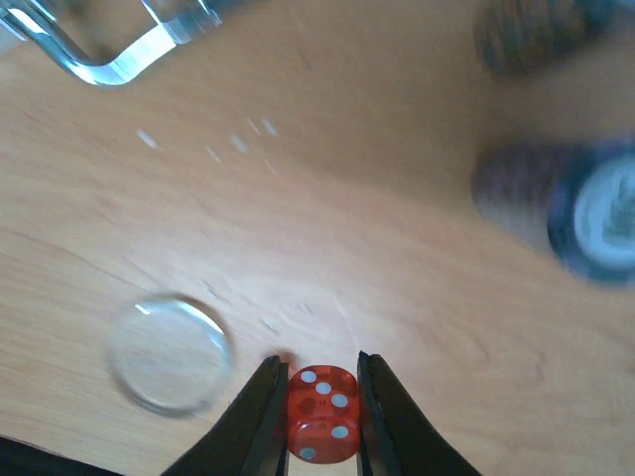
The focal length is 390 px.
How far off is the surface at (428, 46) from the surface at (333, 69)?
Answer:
3.9cm.
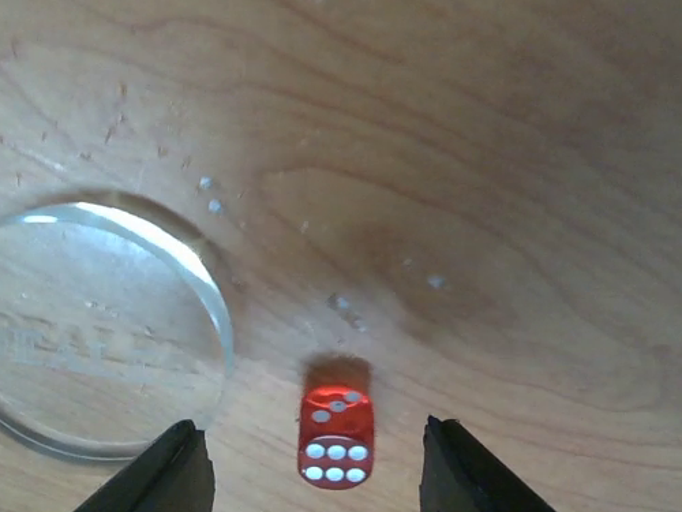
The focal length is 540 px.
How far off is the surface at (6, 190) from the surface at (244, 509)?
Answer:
9.5cm.
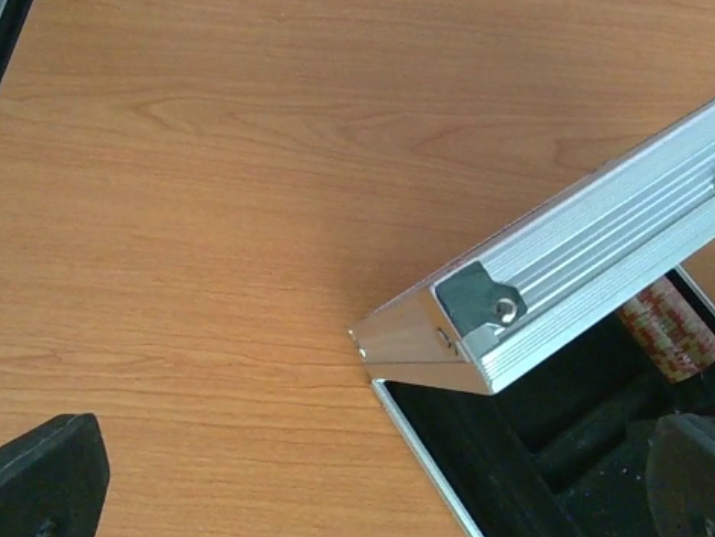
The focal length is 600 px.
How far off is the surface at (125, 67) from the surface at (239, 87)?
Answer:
8.9cm.
